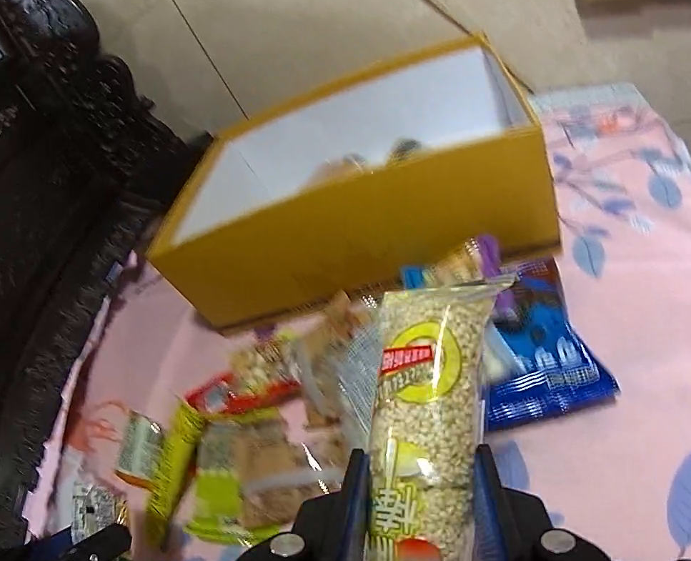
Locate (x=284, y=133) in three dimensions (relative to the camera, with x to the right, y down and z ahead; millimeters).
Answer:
(-77, -177, 509)

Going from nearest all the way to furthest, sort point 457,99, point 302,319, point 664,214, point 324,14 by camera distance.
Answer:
1. point 664,214
2. point 302,319
3. point 457,99
4. point 324,14

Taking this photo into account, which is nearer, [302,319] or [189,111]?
[302,319]

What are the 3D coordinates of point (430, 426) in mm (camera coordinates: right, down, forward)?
(23, 40, 113)

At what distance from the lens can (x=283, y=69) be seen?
1.823ft

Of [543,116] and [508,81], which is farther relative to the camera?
[543,116]

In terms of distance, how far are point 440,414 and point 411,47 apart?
51.6 cm

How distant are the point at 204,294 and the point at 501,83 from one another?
34.8 cm

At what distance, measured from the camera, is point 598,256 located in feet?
0.978

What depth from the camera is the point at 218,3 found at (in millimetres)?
487

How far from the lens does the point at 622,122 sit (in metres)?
0.391

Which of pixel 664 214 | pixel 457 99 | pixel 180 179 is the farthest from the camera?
pixel 180 179

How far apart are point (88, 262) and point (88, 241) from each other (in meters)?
0.037

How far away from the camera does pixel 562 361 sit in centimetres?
23.6

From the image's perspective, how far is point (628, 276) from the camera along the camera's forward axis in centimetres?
27.4

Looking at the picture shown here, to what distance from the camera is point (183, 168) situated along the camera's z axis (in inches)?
23.80

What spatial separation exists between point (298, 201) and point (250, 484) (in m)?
0.196

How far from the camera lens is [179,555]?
11.57 inches

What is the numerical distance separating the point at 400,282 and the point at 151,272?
1.465ft

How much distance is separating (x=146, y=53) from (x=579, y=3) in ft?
1.919

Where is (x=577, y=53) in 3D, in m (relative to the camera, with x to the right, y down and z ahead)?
(0.272, -0.303, 0.451)

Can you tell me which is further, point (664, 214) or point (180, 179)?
point (180, 179)

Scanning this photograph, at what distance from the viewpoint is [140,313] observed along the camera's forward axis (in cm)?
56.7
